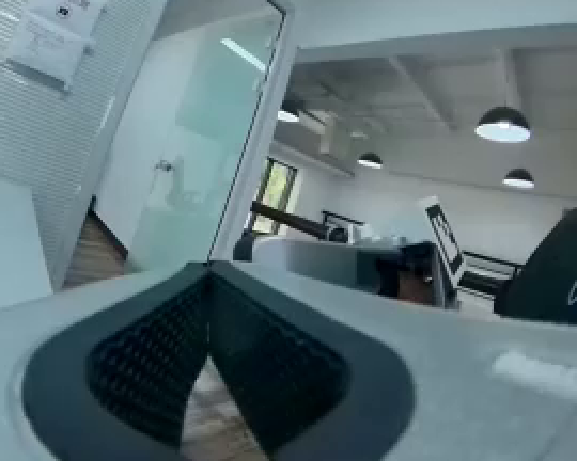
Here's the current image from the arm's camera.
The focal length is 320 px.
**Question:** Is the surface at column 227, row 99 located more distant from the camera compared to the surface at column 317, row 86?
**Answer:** no

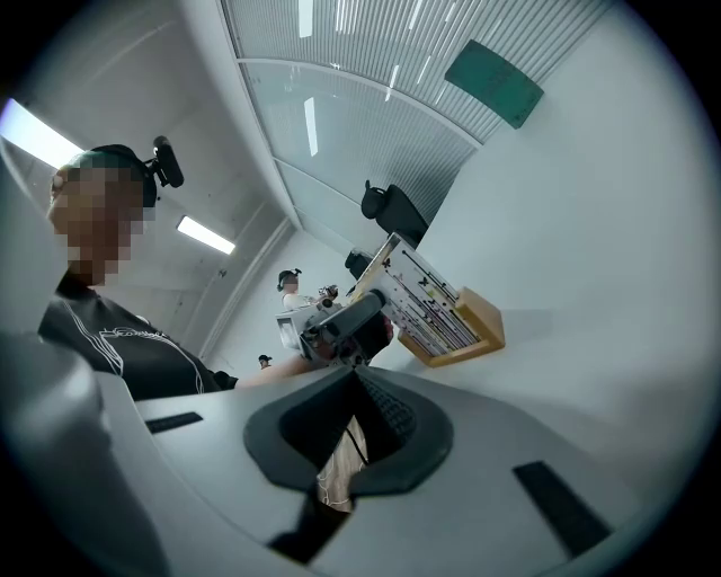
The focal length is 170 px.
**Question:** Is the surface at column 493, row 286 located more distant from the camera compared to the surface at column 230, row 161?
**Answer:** no

